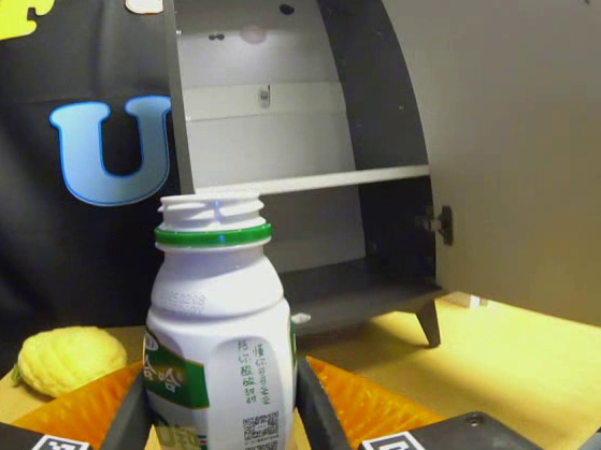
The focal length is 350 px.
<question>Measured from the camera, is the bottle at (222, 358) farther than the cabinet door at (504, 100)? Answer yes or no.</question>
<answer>no</answer>
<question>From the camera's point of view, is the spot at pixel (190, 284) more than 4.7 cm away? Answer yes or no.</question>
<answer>yes</answer>
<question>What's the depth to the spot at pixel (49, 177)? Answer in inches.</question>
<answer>25.9 in</answer>
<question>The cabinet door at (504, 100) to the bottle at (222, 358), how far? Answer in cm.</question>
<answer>41.4 cm</answer>
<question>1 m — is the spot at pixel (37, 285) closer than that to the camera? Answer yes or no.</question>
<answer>yes</answer>
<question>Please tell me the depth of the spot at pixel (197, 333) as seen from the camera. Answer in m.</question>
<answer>0.095 m</answer>
